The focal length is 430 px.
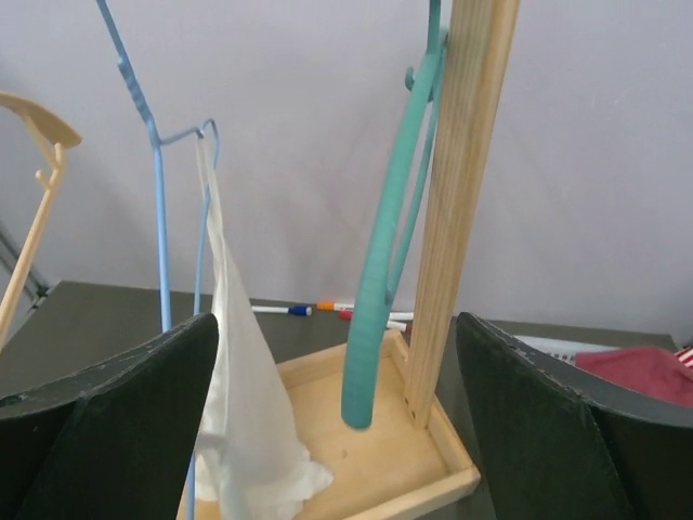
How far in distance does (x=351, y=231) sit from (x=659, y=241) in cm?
42.5

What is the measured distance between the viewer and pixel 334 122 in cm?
51.9

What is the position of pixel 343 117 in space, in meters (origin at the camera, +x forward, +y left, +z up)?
(0.513, 0.003, 0.177)

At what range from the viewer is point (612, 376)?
528mm

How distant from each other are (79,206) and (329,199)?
1.353ft

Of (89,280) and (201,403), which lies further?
(89,280)

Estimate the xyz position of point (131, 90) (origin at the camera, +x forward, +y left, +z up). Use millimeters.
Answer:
(201, 103, 83)

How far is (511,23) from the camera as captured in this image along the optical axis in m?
0.237

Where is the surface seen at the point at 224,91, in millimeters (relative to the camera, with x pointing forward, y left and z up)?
(508, 147, 207)

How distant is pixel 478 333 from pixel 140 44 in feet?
1.733

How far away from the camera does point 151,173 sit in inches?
24.15

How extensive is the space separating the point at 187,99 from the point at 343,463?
502 millimetres

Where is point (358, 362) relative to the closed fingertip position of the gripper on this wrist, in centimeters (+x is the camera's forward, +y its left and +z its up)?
(3.9, -0.9, -2.4)

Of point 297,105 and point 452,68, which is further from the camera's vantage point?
point 297,105

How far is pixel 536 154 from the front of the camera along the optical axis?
51.2 cm

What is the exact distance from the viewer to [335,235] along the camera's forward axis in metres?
0.643

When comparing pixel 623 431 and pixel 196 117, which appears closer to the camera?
pixel 623 431

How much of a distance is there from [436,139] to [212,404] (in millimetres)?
276

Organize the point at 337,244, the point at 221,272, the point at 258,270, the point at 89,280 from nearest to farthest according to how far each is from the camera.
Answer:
the point at 221,272
the point at 337,244
the point at 258,270
the point at 89,280

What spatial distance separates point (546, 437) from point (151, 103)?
0.582m

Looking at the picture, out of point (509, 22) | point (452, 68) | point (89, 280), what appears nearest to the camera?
point (509, 22)

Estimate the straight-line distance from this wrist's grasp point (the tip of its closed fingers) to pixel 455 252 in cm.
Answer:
23.4

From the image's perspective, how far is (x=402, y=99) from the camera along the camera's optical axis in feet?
1.606

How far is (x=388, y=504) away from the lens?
1.544 feet

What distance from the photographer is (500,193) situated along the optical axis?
1.822 ft

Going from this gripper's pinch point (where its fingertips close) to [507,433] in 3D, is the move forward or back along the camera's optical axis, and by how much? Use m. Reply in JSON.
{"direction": "back", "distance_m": 0.046}

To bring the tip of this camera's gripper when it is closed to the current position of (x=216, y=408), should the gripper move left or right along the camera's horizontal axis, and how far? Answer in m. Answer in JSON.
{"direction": "left", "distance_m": 0.101}
